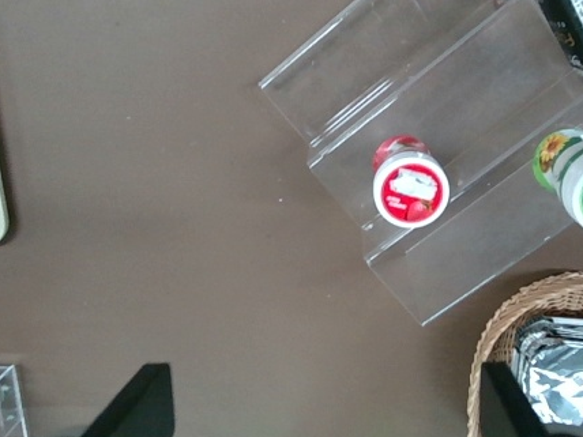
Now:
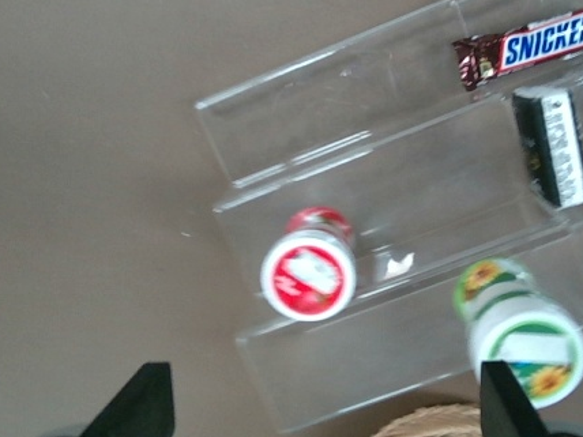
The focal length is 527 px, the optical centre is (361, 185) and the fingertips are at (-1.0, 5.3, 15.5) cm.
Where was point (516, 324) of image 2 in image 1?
out of view
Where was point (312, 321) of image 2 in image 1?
[424, 226]
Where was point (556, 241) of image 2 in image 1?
out of view
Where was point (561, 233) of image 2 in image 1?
out of view
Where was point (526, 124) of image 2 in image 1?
[554, 10]
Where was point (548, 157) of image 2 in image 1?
[581, 31]
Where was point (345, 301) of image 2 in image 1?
[446, 202]
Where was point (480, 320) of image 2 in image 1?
[563, 180]
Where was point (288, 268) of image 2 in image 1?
[393, 188]
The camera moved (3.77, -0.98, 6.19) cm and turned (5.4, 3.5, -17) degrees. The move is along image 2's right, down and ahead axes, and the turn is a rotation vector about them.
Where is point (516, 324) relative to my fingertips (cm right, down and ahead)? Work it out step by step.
Same point in image 1: out of view, so can't triangulate
Depth: about 26.0 cm
Right of the camera = (x - centre x) * depth / focal length = (516 - 361) * 26.0 / 527 = 7.6 cm
Down from the camera = (y - centre y) * depth / focal length = (324 - 185) * 26.0 / 527 = 6.9 cm
Offset = (right, down, depth) - fingertips = (7.6, 6.9, 26.0) - (-1.0, 5.3, 15.5) = (8.6, 1.6, 10.5) cm
If I closed now, would that point be between the fingertips? no
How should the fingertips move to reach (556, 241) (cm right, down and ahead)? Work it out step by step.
Same point in image 1: out of view, so can't triangulate
Depth: about 34.1 cm
Right of the camera = (x - centre x) * depth / focal length = (556 - 361) * 34.1 / 527 = 12.6 cm
Down from the camera = (y - centre y) * depth / focal length = (241 - 185) * 34.1 / 527 = 3.6 cm
Offset = (right, down, depth) - fingertips = (12.6, 3.6, 34.1) - (-1.0, 5.3, 15.5) = (13.6, -1.7, 18.6) cm
If I closed now, would that point be between the fingertips? no
